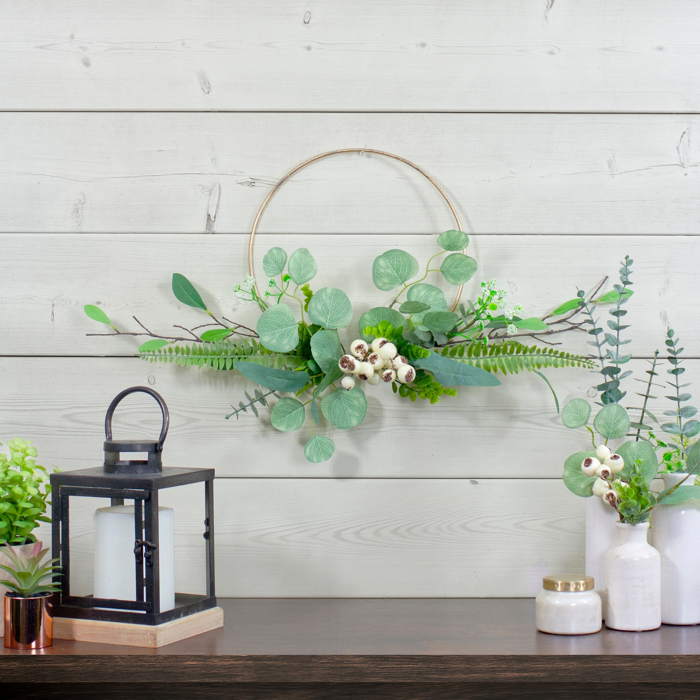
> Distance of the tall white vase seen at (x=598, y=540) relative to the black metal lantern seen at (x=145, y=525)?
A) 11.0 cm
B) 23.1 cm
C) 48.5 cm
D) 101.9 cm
C) 48.5 cm
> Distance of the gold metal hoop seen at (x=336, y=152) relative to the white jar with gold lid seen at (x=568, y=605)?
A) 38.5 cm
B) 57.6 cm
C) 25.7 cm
B) 57.6 cm
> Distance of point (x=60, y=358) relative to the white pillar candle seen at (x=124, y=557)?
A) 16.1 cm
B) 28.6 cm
B) 28.6 cm
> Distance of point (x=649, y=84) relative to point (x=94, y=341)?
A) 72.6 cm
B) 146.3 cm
A) 72.6 cm
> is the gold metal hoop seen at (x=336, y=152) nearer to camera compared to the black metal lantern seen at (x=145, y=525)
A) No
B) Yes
A) No
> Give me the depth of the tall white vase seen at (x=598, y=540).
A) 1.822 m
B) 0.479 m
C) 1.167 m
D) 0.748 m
C) 1.167 m
